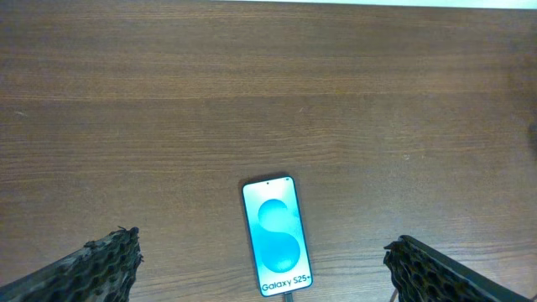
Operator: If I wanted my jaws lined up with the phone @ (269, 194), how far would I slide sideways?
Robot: 0.1 centimeters right to line up with the phone.
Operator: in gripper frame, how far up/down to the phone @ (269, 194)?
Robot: Go 15.0 centimeters down.
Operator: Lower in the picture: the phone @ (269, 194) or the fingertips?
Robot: The fingertips are lower in the picture.
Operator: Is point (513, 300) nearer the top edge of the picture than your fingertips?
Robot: No.
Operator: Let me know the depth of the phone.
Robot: Looks like 38.3 centimeters.
